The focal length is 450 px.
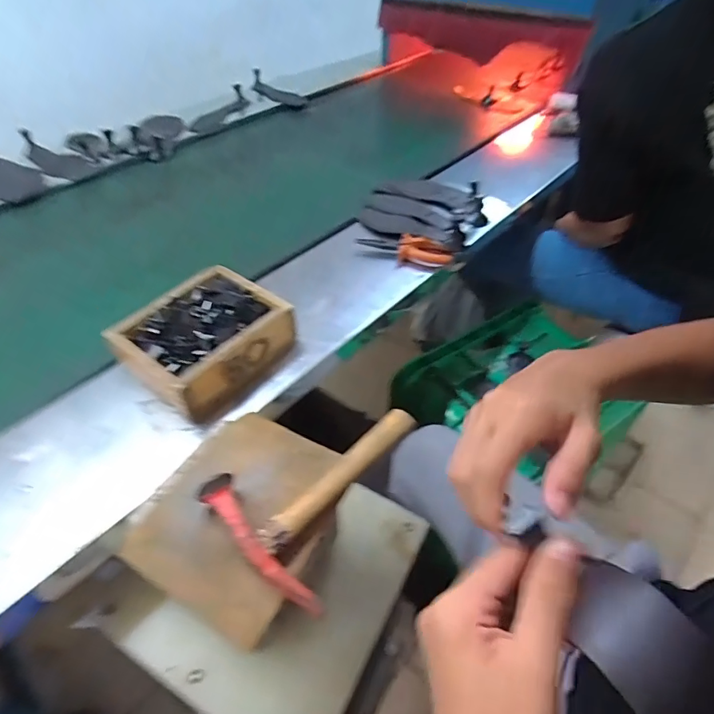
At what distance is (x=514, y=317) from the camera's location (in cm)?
94.2

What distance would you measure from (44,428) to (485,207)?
0.803 meters

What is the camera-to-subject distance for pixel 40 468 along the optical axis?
49.1cm

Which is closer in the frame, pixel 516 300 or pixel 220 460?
pixel 220 460

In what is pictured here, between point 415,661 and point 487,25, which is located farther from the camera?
point 487,25

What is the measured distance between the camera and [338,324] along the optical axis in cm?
64.5

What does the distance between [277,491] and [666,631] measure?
32.5cm

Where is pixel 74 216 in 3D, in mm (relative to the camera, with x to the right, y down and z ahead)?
(-579, -288, 930)

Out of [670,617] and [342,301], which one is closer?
[670,617]

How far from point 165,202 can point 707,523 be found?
1.568 meters

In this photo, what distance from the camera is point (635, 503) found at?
50.57 inches

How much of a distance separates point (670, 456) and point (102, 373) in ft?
4.603

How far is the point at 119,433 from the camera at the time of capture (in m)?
0.525

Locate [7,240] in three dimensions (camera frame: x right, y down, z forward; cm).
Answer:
(-65.1, -21.7, 84.5)

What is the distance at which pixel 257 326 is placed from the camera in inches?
21.47

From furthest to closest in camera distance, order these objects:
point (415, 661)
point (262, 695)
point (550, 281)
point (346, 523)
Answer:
point (415, 661), point (550, 281), point (346, 523), point (262, 695)

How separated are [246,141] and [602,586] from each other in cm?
106.3

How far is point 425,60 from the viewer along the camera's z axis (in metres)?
1.434

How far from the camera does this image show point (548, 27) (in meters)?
1.271

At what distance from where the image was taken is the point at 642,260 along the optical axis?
2.528 ft

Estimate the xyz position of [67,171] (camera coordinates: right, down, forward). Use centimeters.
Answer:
(-63.7, -40.9, 99.9)

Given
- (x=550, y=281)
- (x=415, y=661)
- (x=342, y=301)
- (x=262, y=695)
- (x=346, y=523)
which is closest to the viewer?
(x=262, y=695)

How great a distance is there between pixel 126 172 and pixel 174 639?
0.952 m
